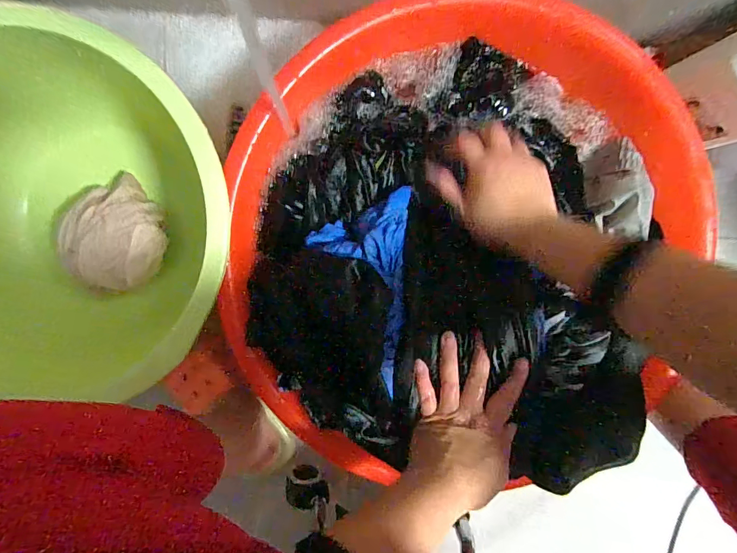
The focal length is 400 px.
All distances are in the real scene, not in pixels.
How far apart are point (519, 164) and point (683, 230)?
20.2cm

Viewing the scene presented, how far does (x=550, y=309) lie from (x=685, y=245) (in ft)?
0.541

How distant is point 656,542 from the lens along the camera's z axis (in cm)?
57.4

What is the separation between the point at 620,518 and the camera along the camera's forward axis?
0.607 m

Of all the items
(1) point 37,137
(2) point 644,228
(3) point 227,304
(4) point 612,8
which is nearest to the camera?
(3) point 227,304

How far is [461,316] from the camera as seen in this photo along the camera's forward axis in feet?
1.340

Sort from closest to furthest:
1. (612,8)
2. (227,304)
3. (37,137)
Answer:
(227,304) < (37,137) < (612,8)

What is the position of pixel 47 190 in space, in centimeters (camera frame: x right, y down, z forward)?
(-42.6, -11.4, 50.9)

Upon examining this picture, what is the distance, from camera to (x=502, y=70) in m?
0.457

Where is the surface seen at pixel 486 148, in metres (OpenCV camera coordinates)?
(0.115, -0.126, 0.406)

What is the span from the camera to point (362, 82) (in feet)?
1.432

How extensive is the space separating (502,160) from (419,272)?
136 mm

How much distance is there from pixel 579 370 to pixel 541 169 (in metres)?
0.211

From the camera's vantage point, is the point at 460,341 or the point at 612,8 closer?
the point at 460,341

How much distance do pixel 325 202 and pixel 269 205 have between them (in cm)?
6.2

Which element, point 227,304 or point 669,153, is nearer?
point 227,304

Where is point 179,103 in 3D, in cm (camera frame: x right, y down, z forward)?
(-17.3, -15.7, 35.8)

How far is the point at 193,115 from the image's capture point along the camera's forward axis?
0.365m

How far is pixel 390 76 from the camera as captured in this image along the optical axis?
1.450 ft

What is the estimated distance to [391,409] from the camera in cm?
38.8

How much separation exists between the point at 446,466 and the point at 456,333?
12.4 centimetres

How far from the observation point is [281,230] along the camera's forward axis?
0.430 m

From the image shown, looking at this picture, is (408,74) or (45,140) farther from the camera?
(45,140)
